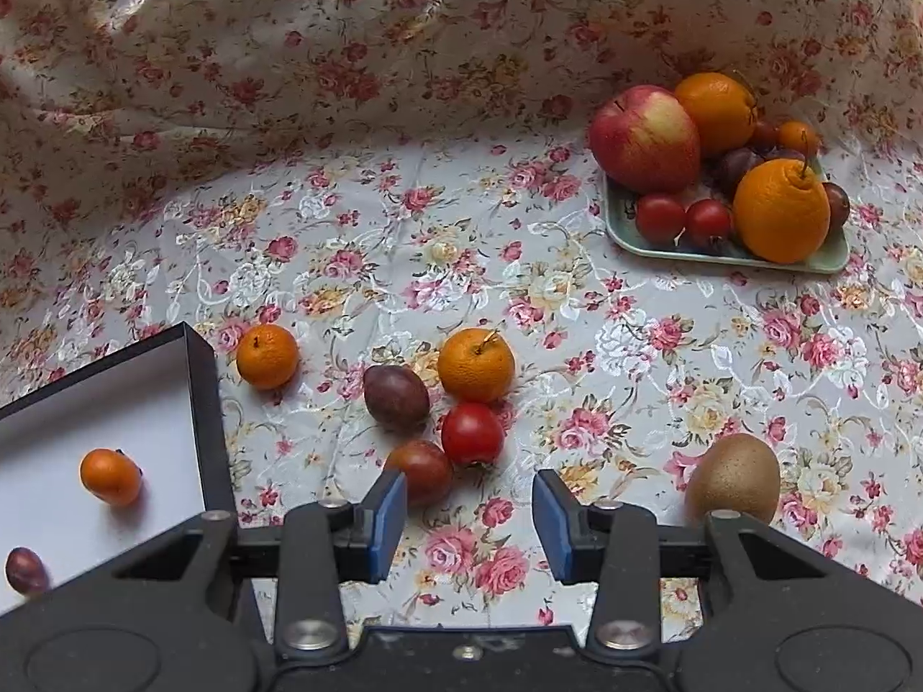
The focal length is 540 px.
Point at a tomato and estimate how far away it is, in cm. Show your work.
Position in the image: (470, 434)
Endpoints: (441, 433), (503, 433)
Size in pixels = 503 - 441 = 62 px
Physical size ~ 3.3 cm
Distance from the camera = focal length * physical size / size in pixels = 540 * 3.3 / 62 = 28.7 cm
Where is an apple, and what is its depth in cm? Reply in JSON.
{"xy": [642, 139], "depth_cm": 30.9}
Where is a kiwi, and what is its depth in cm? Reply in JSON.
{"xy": [737, 473], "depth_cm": 23.6}
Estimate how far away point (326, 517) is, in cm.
9.0
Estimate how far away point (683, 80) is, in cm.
35.0
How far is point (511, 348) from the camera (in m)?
0.327
